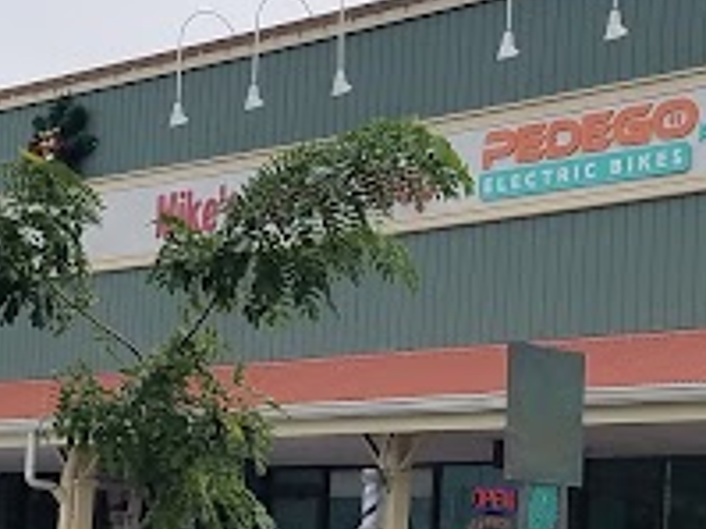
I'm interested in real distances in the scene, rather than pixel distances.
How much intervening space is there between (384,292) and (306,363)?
1130 mm

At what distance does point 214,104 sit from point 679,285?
7.14 m

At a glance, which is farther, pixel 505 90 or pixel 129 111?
pixel 129 111

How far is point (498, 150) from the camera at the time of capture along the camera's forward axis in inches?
784

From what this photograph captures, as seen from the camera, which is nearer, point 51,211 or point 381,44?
point 51,211

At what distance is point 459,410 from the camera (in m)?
17.6

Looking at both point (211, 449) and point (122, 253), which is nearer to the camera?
point (211, 449)

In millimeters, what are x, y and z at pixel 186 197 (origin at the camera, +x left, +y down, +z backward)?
(1877, -755, -23365)

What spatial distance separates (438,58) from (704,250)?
403 cm

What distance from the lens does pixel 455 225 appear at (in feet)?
66.4

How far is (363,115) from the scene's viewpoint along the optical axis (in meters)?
21.4

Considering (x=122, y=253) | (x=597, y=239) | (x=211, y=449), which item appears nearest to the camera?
(x=211, y=449)

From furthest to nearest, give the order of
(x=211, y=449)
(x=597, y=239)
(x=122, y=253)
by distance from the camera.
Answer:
(x=122, y=253) > (x=597, y=239) > (x=211, y=449)

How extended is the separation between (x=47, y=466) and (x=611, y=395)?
9.76 m

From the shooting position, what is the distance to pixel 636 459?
19.8m

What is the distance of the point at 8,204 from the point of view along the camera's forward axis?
1203 centimetres

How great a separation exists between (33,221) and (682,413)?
247 inches

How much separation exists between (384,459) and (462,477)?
283cm

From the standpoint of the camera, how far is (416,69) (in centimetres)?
2094

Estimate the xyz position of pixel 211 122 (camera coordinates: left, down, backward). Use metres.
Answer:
(1.59, -1.59, -23.35)

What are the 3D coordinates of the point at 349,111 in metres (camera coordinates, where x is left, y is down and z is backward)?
(0.03, -1.59, -21.61)

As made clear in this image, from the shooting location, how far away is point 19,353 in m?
25.7

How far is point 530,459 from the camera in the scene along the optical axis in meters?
12.9
